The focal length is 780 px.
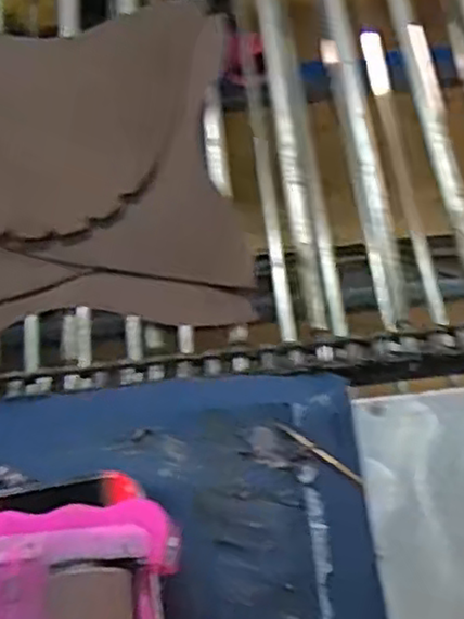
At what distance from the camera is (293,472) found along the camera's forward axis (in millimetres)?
465

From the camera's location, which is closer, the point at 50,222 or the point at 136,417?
the point at 136,417

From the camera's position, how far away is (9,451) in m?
0.474

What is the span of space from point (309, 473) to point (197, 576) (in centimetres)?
9.0

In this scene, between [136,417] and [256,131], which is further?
[256,131]

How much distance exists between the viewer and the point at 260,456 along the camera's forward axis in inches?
18.47

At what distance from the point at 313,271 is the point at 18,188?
8.92 inches

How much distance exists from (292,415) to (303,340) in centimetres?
6.7

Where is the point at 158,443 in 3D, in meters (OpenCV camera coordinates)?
(-0.045, 0.083, 0.474)

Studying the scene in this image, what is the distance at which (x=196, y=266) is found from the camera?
58.3cm

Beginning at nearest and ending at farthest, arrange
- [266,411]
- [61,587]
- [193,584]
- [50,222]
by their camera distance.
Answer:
[61,587] → [193,584] → [266,411] → [50,222]

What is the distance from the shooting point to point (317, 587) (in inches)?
17.08

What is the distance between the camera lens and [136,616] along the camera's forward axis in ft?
1.039

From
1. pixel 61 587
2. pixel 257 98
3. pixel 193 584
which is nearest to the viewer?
pixel 61 587

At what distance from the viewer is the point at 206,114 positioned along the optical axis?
62.5 cm

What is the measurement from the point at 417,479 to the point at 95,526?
0.215 m

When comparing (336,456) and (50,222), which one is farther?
(50,222)

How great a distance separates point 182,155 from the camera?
601 millimetres

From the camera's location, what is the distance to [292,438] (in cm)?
47.4

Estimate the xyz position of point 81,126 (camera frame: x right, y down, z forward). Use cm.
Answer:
(-11.7, -14.2, 61.7)

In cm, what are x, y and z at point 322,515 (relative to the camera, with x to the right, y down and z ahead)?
(5.3, 12.2, 45.3)

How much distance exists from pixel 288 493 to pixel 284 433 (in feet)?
0.123

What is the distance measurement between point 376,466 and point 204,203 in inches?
9.39
